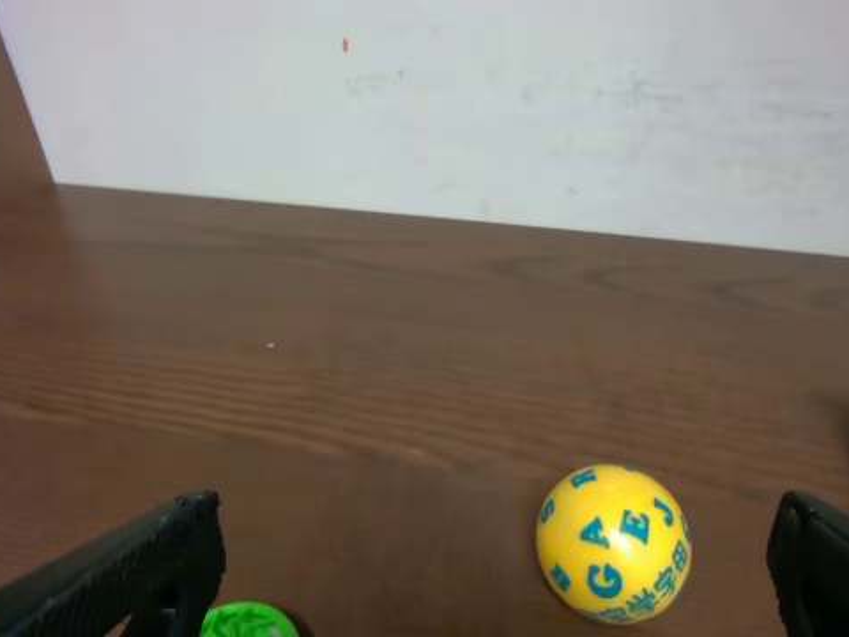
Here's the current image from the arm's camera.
Straight-line range from the fingertips to the yellow lettered ball: 0.15 metres.
